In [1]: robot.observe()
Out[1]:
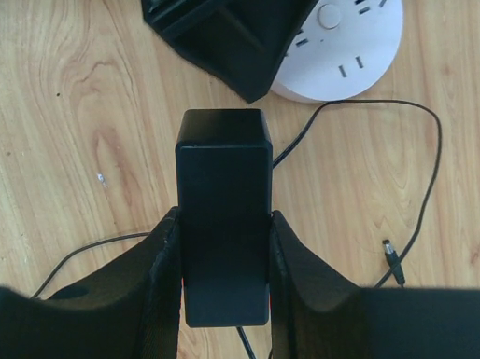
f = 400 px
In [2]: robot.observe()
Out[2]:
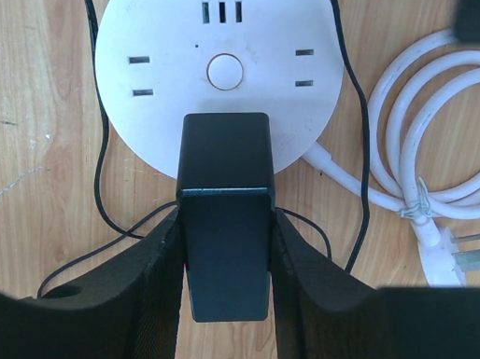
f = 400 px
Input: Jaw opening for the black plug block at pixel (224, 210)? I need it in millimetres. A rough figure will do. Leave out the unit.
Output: 29
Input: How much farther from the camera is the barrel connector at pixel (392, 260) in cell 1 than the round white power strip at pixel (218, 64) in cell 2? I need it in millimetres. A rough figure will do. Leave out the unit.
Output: 141
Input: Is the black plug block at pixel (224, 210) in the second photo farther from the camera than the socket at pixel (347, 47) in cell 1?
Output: No.
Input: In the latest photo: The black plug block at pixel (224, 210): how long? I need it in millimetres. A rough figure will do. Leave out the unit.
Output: 77
